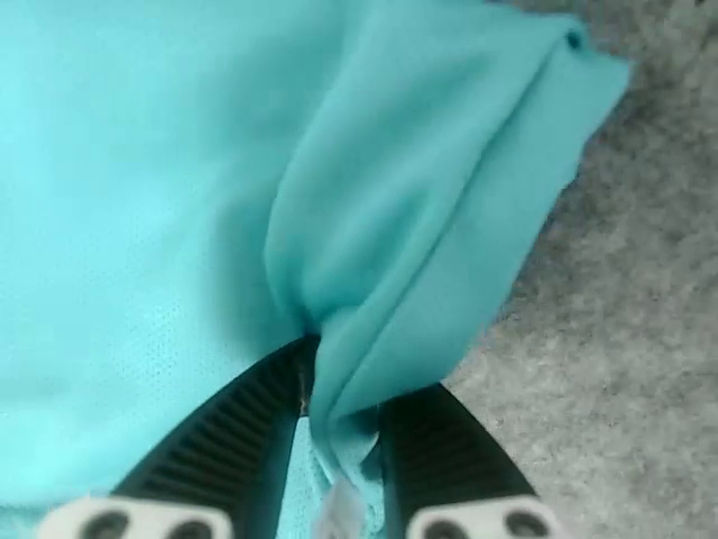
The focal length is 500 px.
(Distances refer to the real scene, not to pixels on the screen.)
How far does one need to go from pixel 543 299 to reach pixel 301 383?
0.060 m

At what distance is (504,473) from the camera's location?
0.086 meters

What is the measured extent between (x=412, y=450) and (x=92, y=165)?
9.7cm

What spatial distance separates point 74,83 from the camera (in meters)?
0.113

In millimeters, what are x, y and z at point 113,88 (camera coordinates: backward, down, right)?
(-113, -40, -57)

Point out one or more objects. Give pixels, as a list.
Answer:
- teal shirt (370,225)

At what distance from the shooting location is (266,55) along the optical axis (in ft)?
0.346

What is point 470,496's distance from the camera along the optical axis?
0.080 metres

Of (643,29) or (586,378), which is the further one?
(586,378)

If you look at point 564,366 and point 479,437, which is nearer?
point 479,437

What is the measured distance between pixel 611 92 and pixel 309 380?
0.292 ft

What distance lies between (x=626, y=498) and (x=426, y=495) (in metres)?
0.086

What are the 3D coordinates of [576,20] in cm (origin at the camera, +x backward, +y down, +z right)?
(-9.9, -4.9, 4.0)

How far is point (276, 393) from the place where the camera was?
0.108 m

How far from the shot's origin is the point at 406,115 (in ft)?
0.345

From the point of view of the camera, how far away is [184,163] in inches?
4.62

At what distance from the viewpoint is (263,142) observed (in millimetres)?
114
